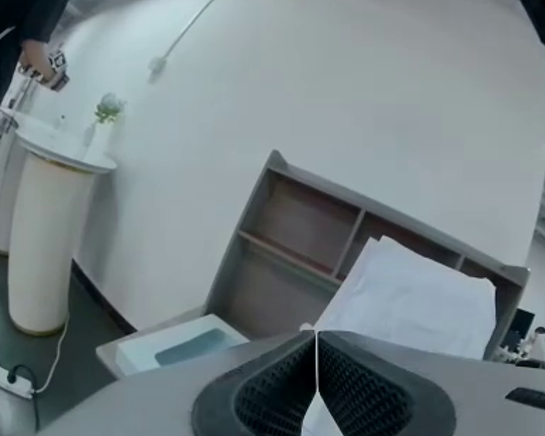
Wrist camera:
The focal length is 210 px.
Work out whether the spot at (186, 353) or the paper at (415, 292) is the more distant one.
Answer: The spot at (186, 353) is deeper.
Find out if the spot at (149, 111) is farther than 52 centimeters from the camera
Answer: yes
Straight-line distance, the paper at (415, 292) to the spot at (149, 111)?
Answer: About 133.0 centimeters.
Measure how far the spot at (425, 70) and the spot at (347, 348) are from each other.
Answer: About 103.5 centimeters.
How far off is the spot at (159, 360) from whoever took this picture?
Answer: 40.0 centimeters or so.
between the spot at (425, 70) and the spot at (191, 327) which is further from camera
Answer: The more distant is the spot at (425, 70).
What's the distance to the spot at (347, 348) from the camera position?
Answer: That's 8.1 centimeters.
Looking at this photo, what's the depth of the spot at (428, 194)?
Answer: It's 59.6 centimeters away.
